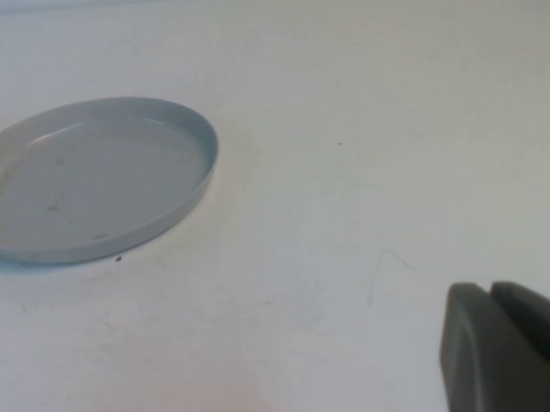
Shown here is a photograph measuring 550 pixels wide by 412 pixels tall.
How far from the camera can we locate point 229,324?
30.1 cm

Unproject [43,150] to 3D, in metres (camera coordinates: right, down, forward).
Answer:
(-0.186, -0.044, 0.447)

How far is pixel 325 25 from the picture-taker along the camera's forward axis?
627 mm

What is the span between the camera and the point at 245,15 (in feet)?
2.147

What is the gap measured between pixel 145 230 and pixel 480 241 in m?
0.210

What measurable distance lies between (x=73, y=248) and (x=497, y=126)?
335 millimetres

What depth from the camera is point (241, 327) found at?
0.299 m

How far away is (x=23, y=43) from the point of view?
60.7 centimetres

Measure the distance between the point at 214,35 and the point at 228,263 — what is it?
1.168 feet

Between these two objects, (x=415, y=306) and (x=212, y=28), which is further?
(x=212, y=28)

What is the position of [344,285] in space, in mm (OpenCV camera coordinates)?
(41, 47, 321)

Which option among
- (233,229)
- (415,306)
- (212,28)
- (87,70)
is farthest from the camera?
(212,28)

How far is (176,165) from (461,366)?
35.8cm

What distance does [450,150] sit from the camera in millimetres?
427

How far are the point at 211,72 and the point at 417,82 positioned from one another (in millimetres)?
196

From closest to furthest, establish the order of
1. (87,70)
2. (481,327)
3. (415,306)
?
(481,327) → (415,306) → (87,70)

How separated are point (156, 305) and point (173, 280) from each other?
2.0 centimetres

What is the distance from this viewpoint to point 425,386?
0.269 m

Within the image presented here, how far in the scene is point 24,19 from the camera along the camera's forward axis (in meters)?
0.662

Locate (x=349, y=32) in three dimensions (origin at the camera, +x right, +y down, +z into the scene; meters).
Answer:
(0.081, -0.189, 0.609)

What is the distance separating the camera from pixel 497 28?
60.9 centimetres

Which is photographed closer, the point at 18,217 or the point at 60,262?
the point at 60,262
